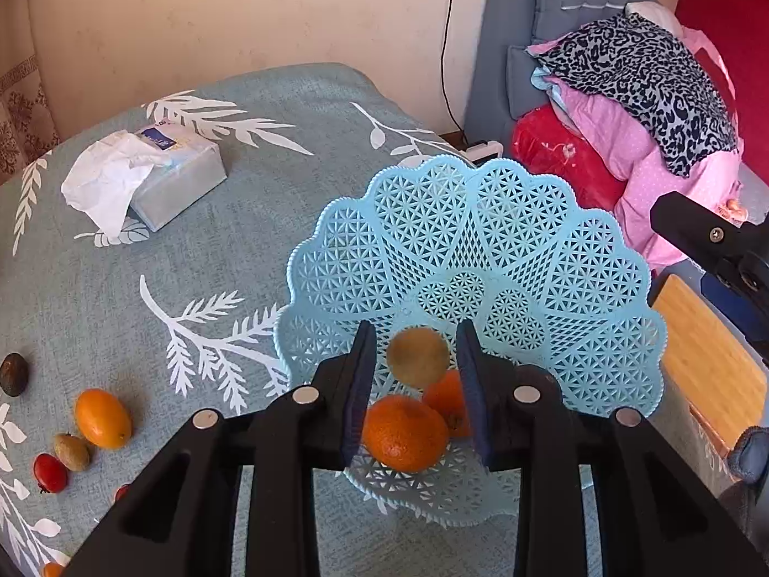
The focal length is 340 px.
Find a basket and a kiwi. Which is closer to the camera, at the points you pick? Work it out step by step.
Basket: at (530, 233), depth ≈ 23.5 cm
Kiwi: at (418, 357), depth ≈ 16.3 cm
Depths: 16.3 < 23.5
Answer: kiwi
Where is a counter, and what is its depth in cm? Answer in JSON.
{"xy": [243, 266], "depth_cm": 23.0}
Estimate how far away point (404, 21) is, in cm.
110.3
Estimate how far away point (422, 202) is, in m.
0.234
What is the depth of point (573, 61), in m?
1.132
